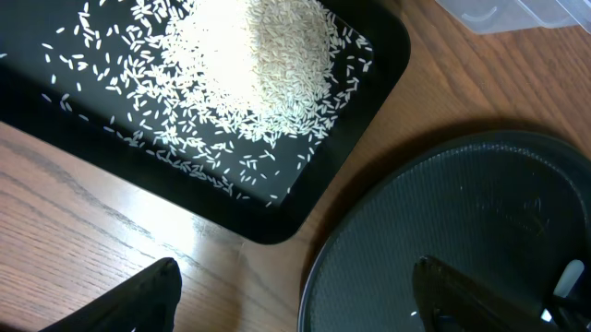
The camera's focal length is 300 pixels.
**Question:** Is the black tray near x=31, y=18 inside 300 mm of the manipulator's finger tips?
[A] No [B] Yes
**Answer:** B

